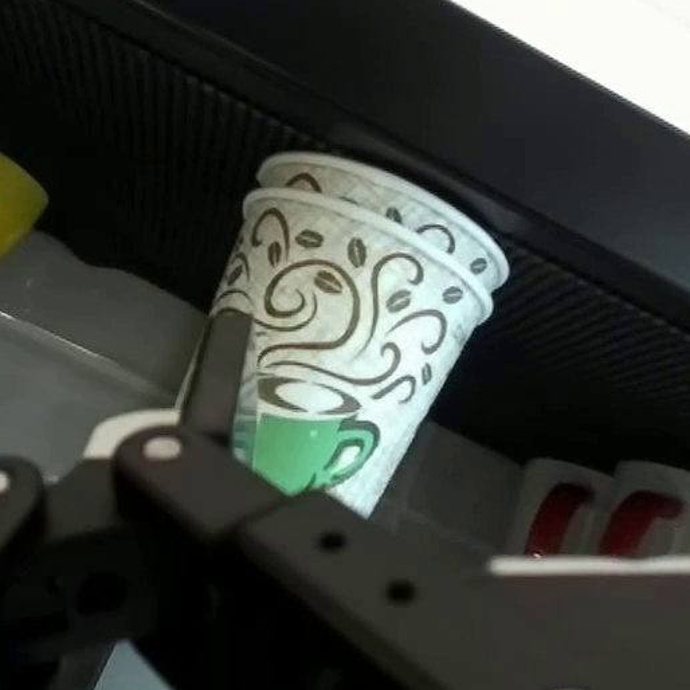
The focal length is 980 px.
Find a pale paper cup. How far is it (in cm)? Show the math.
Position in the image: (364, 306)
Edge pixels: (221, 284), (428, 409)
Size in pixels = √((428 - 221)² + (409 - 284)²) = 242 px
Physical size ≈ 7.4 cm
Distance = focal length · physical size / size in pixels = 980 · 7.4 / 242 = 30.0 cm
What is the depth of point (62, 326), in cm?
55.6
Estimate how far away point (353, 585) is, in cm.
8.5
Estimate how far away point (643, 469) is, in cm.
46.6
